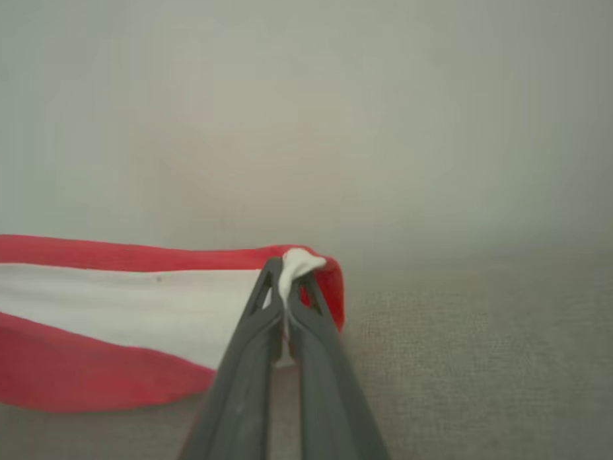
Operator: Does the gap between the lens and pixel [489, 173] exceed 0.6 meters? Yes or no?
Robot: No
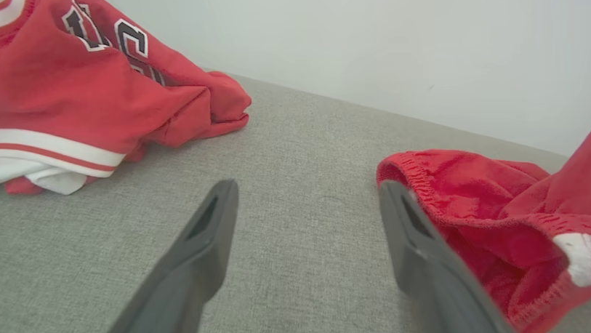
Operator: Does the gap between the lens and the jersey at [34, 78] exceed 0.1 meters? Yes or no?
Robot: Yes
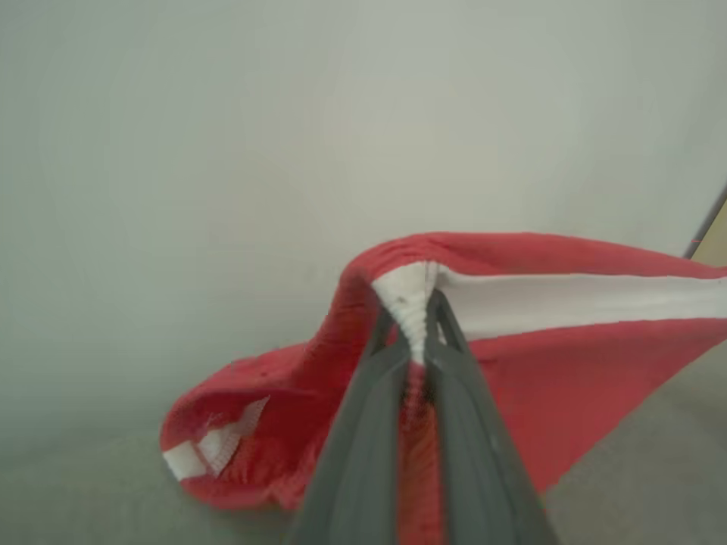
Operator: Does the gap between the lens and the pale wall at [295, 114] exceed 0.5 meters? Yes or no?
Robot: No
